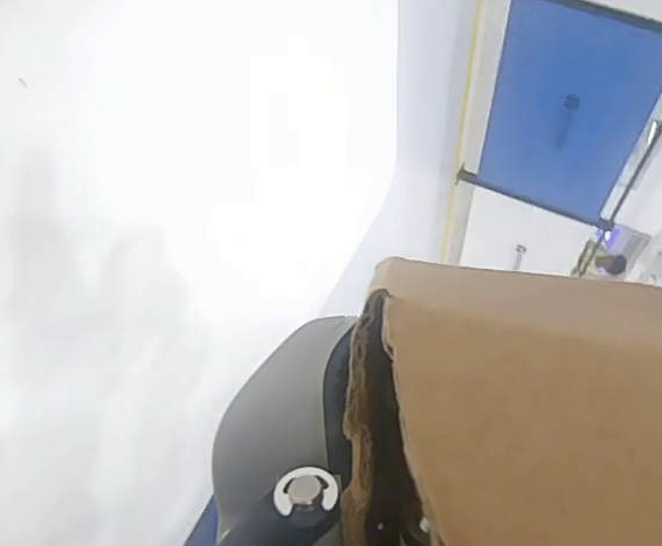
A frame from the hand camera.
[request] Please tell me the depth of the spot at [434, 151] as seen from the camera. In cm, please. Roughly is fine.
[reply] 334 centimetres, roughly.
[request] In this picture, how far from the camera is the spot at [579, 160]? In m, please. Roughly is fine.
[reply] I'd say 3.43 metres.
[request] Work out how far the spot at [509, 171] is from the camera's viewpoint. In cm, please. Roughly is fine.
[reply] That's 374 centimetres.
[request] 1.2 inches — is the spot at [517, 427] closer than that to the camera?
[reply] No
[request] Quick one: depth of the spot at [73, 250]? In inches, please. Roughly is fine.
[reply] Around 12 inches.
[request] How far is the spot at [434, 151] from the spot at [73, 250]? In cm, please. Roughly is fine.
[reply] Best guess: 319 centimetres.
